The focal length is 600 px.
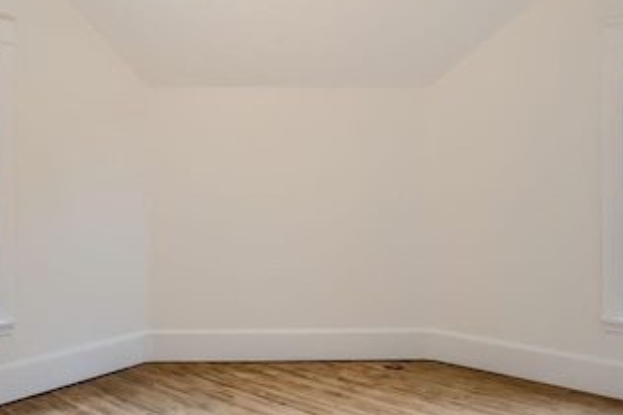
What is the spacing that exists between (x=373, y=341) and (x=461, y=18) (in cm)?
227

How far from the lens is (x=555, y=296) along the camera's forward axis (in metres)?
4.07

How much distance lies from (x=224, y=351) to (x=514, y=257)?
206 cm

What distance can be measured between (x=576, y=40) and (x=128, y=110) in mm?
2838

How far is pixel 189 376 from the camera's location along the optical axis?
3846mm

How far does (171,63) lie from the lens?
396cm

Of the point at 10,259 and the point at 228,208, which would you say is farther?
the point at 228,208

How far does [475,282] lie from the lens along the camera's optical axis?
4.40 m

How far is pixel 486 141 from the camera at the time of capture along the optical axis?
14.2 ft

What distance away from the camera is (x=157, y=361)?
414cm

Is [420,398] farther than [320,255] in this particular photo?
No

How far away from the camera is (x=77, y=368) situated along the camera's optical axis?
358cm

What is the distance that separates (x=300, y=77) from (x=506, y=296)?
6.66 feet

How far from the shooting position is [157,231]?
4.18 metres

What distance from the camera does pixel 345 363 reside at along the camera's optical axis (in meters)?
4.33

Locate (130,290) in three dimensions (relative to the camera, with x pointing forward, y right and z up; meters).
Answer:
(4.02, -1.27, -0.58)

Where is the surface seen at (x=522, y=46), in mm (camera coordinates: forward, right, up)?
(4144, 1312, 1040)

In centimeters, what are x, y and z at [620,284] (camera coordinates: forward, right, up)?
(385, 175, -45)

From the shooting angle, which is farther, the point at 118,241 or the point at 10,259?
the point at 118,241

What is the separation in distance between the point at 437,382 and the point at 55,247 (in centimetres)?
255

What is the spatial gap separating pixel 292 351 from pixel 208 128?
172 cm
